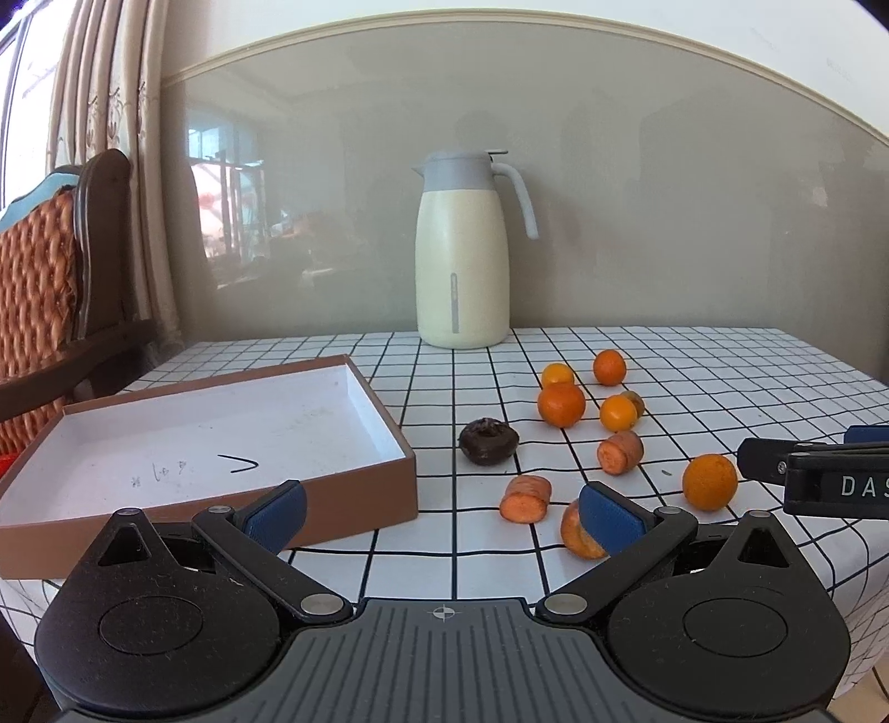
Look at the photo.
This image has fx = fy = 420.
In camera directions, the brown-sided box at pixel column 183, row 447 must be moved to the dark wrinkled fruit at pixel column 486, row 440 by 26.2 centimetres right, 1.7 centimetres up and 2.3 centimetres back.
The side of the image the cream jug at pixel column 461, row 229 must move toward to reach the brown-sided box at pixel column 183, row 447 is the left.
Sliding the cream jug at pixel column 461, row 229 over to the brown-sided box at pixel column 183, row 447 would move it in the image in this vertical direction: down.
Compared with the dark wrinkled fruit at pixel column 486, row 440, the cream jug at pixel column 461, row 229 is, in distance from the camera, farther.
